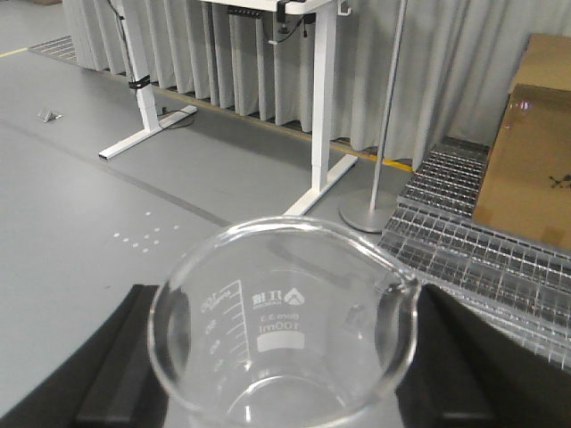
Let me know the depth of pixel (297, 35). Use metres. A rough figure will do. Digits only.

2.1

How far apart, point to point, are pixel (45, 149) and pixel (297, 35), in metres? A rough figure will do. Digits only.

1.4

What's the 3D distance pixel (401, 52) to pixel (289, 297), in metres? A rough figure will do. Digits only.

1.9

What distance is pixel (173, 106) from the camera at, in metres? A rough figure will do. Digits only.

2.7

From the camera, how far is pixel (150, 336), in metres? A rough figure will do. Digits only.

0.1

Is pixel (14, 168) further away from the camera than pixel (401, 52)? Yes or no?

yes

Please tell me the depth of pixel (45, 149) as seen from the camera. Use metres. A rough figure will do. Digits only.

2.3

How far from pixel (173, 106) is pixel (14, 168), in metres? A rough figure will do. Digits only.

0.9

